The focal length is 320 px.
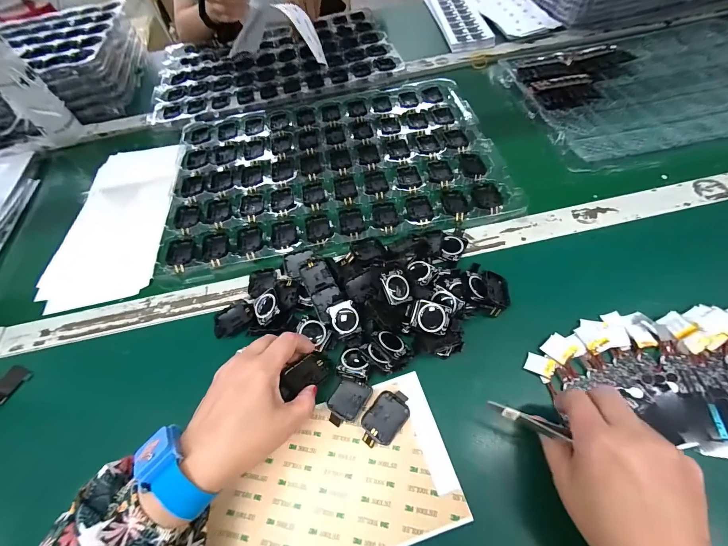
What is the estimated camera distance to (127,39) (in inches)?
26.76

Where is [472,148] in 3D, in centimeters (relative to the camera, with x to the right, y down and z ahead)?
(16.5, -19.0, 48.5)

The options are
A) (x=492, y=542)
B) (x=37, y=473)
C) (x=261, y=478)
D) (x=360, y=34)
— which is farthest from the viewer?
(x=360, y=34)

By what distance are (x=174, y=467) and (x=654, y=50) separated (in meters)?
0.922

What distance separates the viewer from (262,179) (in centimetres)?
48.7

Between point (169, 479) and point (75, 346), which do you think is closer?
point (169, 479)

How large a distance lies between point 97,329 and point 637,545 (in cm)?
52.7

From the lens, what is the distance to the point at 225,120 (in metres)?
0.574

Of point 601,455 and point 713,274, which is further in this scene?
point 713,274

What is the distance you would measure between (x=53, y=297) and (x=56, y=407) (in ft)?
0.493

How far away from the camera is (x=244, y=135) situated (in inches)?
21.55

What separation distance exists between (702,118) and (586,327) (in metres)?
0.450

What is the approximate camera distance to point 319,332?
0.345 metres

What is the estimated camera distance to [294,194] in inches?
18.31

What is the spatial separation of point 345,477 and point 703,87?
0.790 m

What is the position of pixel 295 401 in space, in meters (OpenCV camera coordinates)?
(-0.058, 0.109, 0.270)

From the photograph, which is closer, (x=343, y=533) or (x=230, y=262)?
(x=343, y=533)

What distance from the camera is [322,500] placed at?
273 mm

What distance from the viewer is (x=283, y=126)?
55.6 centimetres

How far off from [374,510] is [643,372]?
0.274 metres

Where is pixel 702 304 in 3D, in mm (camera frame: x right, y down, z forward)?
(345, 33, 325)

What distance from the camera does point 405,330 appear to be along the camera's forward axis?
1.087 feet

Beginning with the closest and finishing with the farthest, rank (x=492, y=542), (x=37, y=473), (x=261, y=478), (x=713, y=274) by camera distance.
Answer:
(x=492, y=542) → (x=261, y=478) → (x=713, y=274) → (x=37, y=473)
